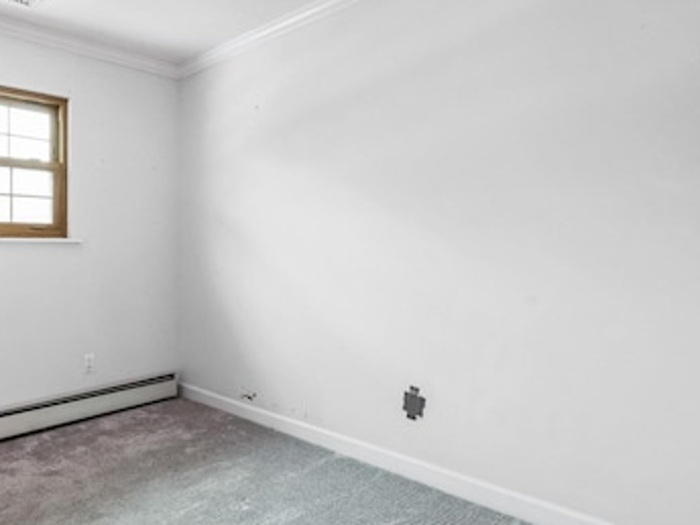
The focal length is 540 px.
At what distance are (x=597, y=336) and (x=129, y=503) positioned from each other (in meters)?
2.10

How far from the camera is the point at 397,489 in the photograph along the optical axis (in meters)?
2.72

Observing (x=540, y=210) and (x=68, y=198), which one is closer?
(x=540, y=210)

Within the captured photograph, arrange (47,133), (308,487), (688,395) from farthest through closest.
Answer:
1. (47,133)
2. (308,487)
3. (688,395)

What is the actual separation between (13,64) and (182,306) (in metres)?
2.04

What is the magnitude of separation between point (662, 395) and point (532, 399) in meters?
0.45

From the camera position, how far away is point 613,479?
7.68 ft

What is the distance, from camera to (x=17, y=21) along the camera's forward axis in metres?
2.90

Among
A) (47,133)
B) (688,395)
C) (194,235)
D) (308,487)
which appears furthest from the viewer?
(194,235)

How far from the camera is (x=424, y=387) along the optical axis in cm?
280

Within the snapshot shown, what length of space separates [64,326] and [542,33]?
3.10m

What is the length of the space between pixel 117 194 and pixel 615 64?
2938 millimetres

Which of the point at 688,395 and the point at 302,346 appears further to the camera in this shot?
the point at 302,346

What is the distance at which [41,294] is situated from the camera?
3125mm

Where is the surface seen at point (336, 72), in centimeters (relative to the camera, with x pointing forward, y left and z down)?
(305, 10, -108)

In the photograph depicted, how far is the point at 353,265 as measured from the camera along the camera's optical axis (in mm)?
3036

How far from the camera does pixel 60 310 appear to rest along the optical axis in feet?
10.6

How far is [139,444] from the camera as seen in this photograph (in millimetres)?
3005

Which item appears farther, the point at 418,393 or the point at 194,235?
the point at 194,235

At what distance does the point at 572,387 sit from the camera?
95.3 inches

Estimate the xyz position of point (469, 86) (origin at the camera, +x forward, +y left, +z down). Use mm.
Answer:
(2615, -508, -810)

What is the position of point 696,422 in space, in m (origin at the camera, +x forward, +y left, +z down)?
(2.20, -1.16, 0.55)

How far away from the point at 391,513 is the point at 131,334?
2.20m
